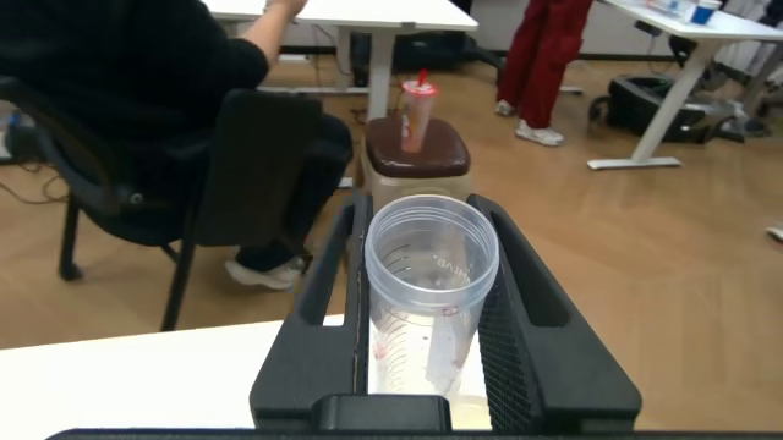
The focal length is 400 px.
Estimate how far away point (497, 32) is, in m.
3.08
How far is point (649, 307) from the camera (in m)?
1.40
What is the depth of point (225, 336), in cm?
36.4
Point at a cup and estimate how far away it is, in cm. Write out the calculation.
Location: (420, 92)
Edge pixels: (417, 152), (419, 84)
Apparent span = √((419 - 417)² + (152 - 84)²) = 68 px
Actual span ≈ 18.2 cm
Distance = focal length × actual span / apparent span = 400 × 18.2 / 68 = 107.1 cm
